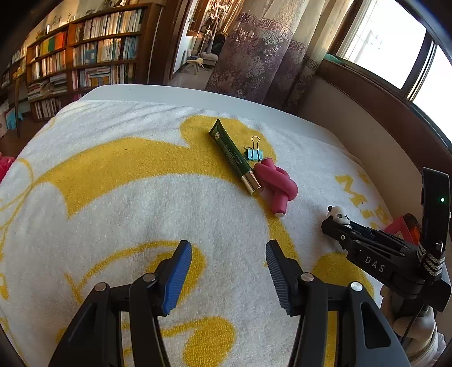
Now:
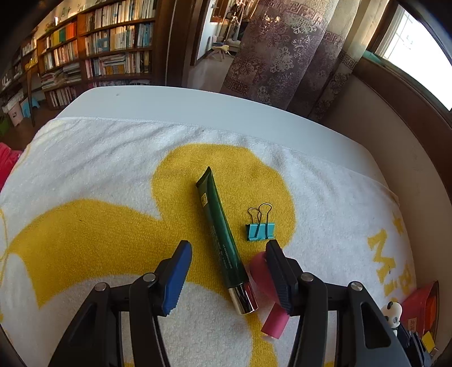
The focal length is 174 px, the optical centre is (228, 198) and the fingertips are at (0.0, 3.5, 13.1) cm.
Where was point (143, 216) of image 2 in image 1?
[177, 146]
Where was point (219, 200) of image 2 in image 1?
[226, 133]
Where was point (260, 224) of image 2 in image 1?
[253, 151]
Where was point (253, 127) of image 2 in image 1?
[239, 111]
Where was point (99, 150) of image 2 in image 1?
[132, 116]
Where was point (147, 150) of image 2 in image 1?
[171, 116]
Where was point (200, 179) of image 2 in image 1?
[211, 129]
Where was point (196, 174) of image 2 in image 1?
[207, 128]
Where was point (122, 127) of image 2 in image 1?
[146, 105]
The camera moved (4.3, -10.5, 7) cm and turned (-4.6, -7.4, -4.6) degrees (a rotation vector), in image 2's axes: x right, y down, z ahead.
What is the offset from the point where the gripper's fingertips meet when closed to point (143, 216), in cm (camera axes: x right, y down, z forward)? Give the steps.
Same point in image 1: (177, 146)
Lens distortion: too large to triangulate
Depth by eye ≈ 14.0 cm
Right of the camera ≈ -7.5 cm
Down from the camera ≈ 1.6 cm
Offset = (right, down, depth) - fingertips = (-7.5, 1.6, 14.0) - (0.0, 3.5, 13.1) = (-7.5, -1.9, 0.9) cm
Between the fingers? no
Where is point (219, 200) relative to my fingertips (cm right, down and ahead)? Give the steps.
Same point in image 1: (226, 133)
Lens distortion: too large to triangulate
Depth by eye ≈ 14.6 cm
Right of the camera = (x - centre x) * depth / focal length = (219 - 228) * 14.6 / 174 = -0.8 cm
Down from the camera = (y - centre y) * depth / focal length = (200 - 198) * 14.6 / 174 = 0.2 cm
Offset = (right, down, depth) - fingertips = (-0.8, 0.2, 14.6) - (0.0, 3.5, 13.1) = (-0.8, -3.3, 1.5) cm
Between the fingers? no
